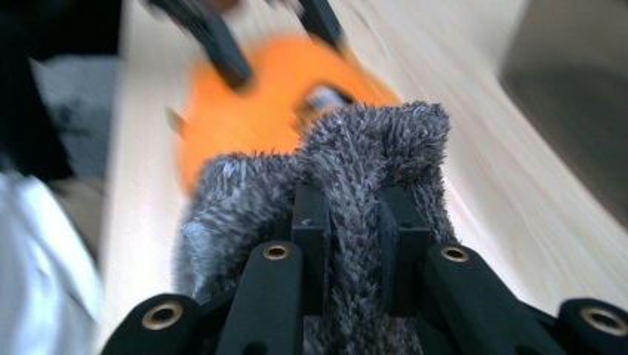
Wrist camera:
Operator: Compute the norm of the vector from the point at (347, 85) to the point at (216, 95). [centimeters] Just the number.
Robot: 6.1
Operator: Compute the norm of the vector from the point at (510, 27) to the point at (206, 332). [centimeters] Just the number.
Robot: 44.0
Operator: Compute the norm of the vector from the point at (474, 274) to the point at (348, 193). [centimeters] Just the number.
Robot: 3.5
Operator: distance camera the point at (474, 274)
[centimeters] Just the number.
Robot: 6.2
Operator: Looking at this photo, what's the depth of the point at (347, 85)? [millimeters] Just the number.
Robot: 144
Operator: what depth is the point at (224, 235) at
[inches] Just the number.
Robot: 3.3
